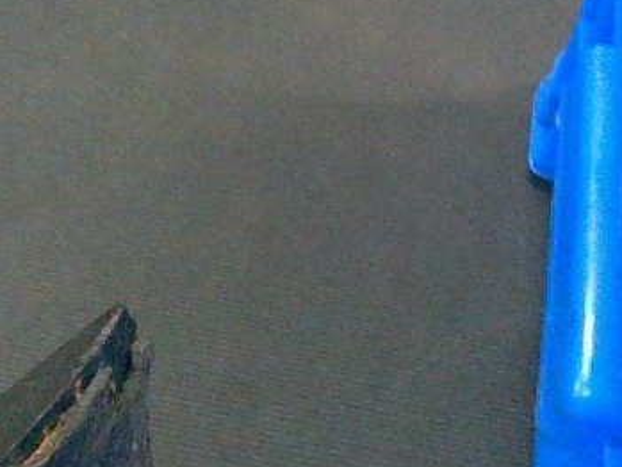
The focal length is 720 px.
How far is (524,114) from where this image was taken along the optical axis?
1.156ft

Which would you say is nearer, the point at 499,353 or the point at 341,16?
the point at 499,353

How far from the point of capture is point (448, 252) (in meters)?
0.32

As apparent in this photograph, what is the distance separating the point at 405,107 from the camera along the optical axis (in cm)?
35.8

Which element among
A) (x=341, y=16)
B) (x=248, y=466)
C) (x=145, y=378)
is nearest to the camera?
(x=145, y=378)

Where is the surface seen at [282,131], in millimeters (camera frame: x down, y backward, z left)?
(-51, -355, 14)

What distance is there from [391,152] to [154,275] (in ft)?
0.40

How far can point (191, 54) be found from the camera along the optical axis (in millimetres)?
382

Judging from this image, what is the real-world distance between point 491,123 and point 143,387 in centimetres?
28.4

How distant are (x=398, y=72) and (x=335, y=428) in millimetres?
183

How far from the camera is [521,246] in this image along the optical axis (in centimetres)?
31.8

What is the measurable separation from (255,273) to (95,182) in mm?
91

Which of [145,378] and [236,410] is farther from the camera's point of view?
[236,410]

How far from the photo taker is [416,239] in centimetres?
32.3

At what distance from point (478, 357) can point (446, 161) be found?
0.318 ft

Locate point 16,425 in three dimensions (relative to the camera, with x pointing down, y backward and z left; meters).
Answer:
(0.020, -0.080, 0.030)

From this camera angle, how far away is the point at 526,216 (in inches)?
12.79

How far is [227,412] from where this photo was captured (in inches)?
11.50

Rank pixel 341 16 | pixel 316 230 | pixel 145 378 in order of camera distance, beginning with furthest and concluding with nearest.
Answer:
pixel 341 16, pixel 316 230, pixel 145 378

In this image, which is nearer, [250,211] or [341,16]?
[250,211]

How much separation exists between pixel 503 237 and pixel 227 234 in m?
0.12

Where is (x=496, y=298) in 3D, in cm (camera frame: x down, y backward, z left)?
(2.8, -30.7, -8.0)

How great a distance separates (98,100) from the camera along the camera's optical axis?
37.0 cm
